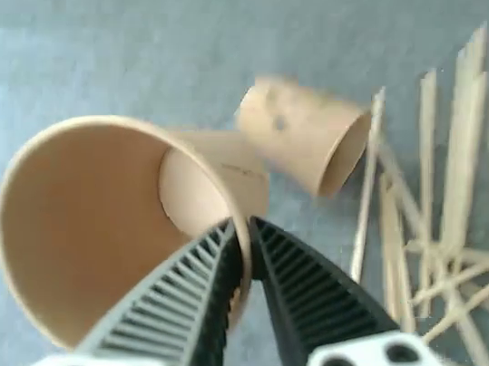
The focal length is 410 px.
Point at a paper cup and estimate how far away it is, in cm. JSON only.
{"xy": [311, 132], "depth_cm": 26.5}
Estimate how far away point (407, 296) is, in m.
0.29
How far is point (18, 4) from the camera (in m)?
0.39
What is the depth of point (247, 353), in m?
0.30
